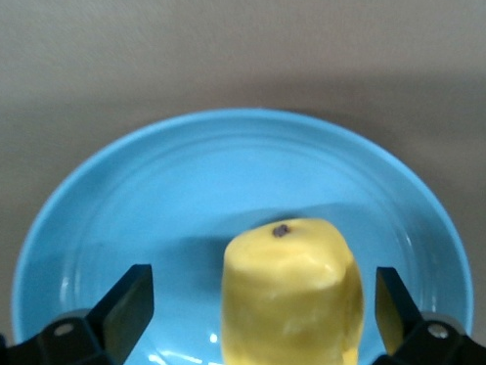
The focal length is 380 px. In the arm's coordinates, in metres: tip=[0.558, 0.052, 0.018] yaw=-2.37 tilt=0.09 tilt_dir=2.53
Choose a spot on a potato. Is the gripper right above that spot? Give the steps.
Potato: pixel (292, 293)
Going straight down, the gripper lands at: (267, 275)
Error right in the image ≈ 0.011 m
Error up in the image ≈ 0.005 m, after correcting for the viewing angle (in raw pixels, the point is below the landing spot)
Image right, in the arm's axes = (cos(yaw), sin(yaw)) = (cos(-2.37), sin(-2.37)) = (-0.717, -0.697)
Image up, in the arm's axes = (-sin(yaw), cos(yaw)) = (0.697, -0.717)
Move = error right * image right + error up * image up = 0.011 * (-0.717, -0.697) + 0.005 * (0.697, -0.717) = (-0.004, -0.011) m
Target = tip + move = (0.558, 0.052) + (-0.004, -0.011) = (0.554, 0.041) m
Length of the move = sqrt((-0.004)^2 + (-0.011)^2) = 0.012 m
Lined up (within 0.02 m)? 0.012 < 0.02, so yes
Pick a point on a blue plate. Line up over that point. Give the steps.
Blue plate: pixel (124, 195)
Going straight down, the gripper lands at: (267, 275)
Error right in the image ≈ -0.065 m
Error up in the image ≈ 0.032 m
Image right, in the arm's axes = (cos(yaw), sin(yaw)) = (cos(-2.37), sin(-2.37)) = (-0.717, -0.697)
Image up, in the arm's axes = (-sin(yaw), cos(yaw)) = (0.697, -0.717)
Move = error right * image right + error up * image up = -0.065 * (-0.717, -0.697) + 0.032 * (0.697, -0.717) = (0.069, 0.022) m
Target = tip + move = (0.558, 0.052) + (0.069, 0.022) = (0.627, 0.074) m
Length of the move = sqrt(0.069^2 + 0.022^2) = 0.072 m
Lined up already (within 0.02 m)? 0.072 >= 0.02, so no
